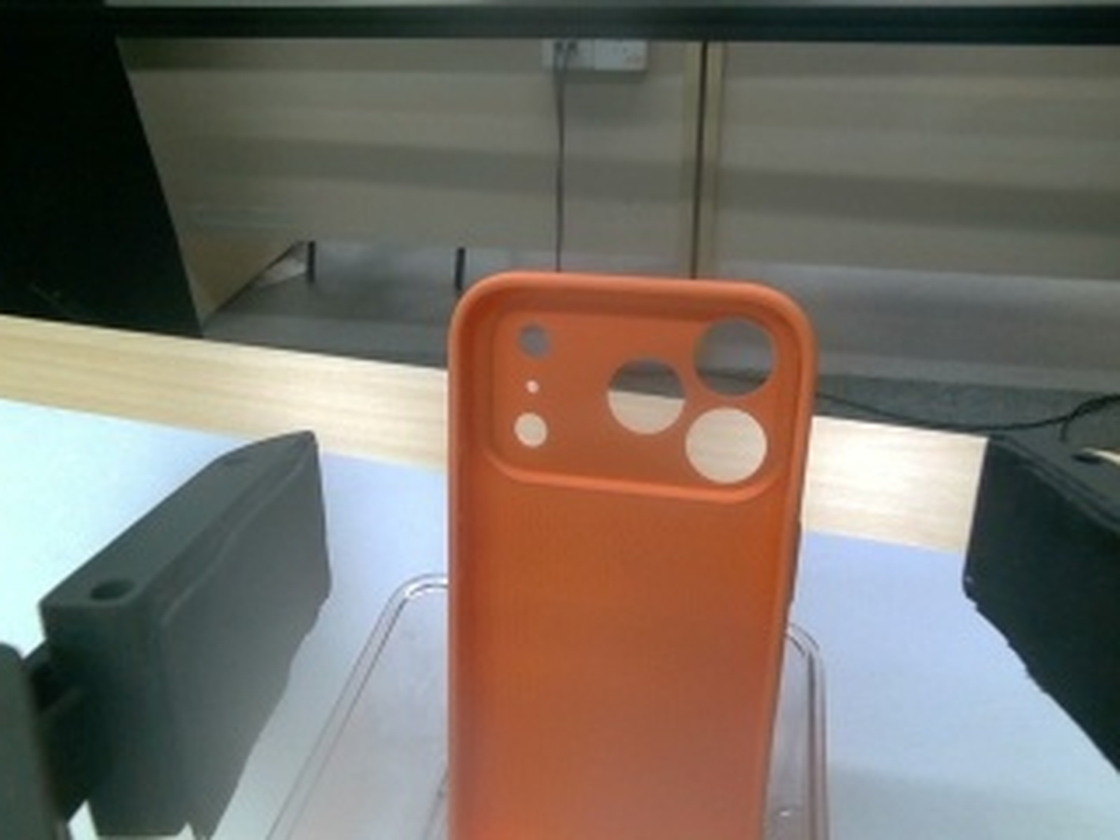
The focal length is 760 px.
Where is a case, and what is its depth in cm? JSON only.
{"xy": [628, 596], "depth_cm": 17.3}
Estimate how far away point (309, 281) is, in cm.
203.4
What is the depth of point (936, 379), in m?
1.562
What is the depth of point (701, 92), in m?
1.259
